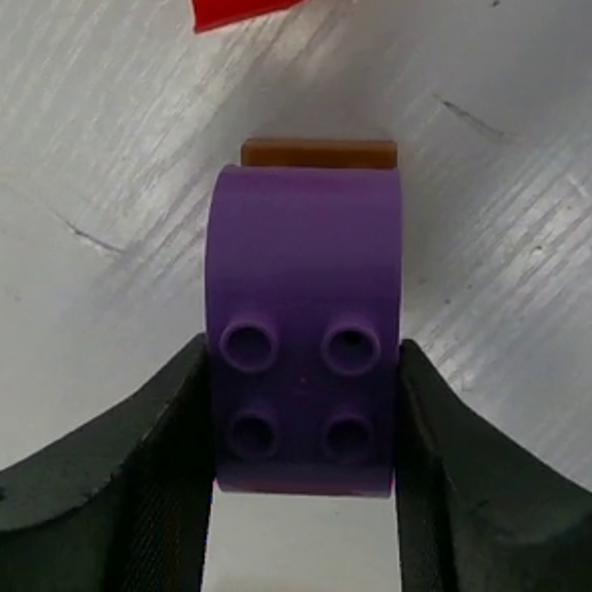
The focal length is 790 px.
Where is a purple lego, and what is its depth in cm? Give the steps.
Location: (304, 239)
Edge pixels: (297, 492), (306, 169)
Span in the image = sqrt((306 - 297)^2 + (492 - 169)^2) = 323 px
Actual span ≈ 5.6 cm
Depth = focal length * actual span / span in the image = 790 * 5.6 / 323 = 13.7 cm
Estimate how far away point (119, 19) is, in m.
0.160
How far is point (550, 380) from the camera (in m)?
0.181
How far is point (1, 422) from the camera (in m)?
0.191
